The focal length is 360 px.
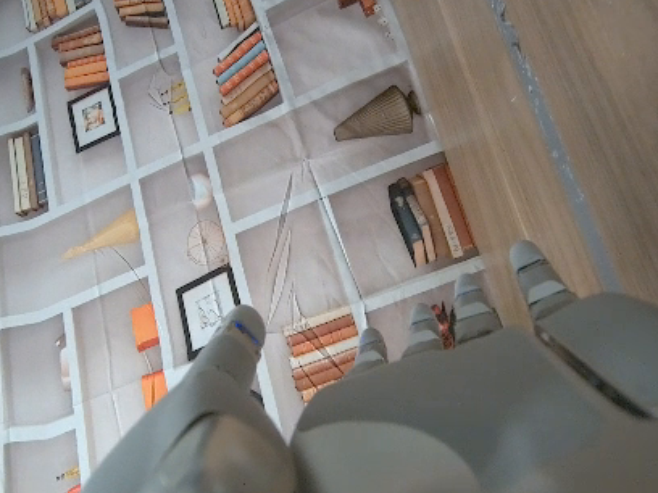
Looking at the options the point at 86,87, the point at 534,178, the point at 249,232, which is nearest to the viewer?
the point at 534,178

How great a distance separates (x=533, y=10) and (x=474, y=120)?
0.493ft

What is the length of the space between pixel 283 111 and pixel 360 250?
0.250 m

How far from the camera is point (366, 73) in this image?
0.578m

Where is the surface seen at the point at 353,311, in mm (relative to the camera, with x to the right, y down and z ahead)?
(36, 86, 506)

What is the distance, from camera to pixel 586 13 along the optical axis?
194mm

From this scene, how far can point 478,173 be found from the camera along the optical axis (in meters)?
0.420

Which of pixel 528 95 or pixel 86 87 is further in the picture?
pixel 86 87

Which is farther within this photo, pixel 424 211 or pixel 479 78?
pixel 424 211

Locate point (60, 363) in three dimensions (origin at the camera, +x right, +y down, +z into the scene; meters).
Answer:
(-0.433, 0.175, 0.580)

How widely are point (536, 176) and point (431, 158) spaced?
0.252 metres

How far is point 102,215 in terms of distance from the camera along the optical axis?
626 mm

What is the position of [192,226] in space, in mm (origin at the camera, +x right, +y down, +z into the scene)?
(-219, -29, 584)

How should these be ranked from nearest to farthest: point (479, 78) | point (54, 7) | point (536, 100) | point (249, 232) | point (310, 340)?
point (536, 100) → point (479, 78) → point (310, 340) → point (249, 232) → point (54, 7)

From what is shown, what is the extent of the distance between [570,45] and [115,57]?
0.765m

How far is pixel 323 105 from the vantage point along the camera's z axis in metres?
0.582

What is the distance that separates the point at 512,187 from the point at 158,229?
52.0cm

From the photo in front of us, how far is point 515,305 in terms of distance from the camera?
0.418m

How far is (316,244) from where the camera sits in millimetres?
536

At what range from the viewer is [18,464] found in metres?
0.554

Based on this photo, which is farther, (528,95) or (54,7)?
(54,7)

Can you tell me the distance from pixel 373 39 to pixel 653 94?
1.614 feet

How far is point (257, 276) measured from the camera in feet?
1.781
